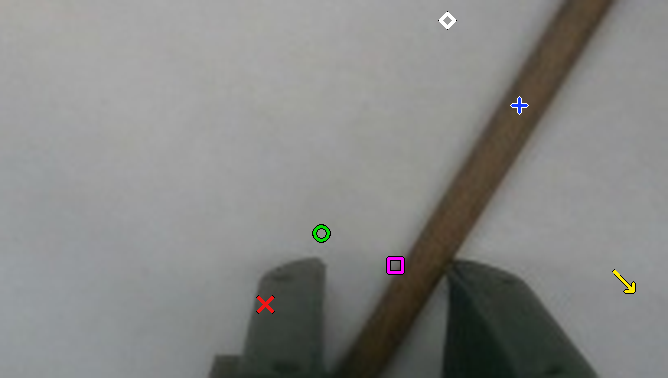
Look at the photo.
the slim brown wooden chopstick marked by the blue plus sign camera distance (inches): 4.3
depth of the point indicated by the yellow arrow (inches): 4.3
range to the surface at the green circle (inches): 4.3
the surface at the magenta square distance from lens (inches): 4.3
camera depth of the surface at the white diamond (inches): 4.3
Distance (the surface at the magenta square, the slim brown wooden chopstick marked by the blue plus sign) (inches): 1.2
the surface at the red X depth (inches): 3.2
